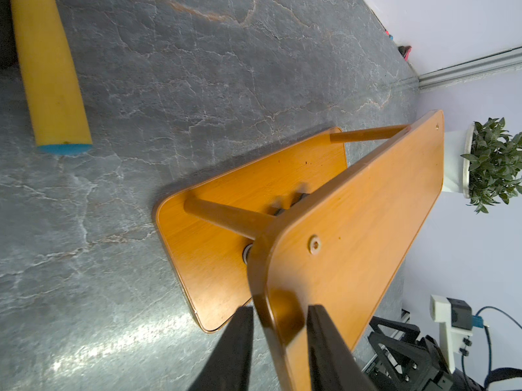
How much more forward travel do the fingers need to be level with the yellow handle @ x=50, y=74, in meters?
0.075m
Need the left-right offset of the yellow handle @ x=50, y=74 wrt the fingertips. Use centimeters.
Left 12.6cm
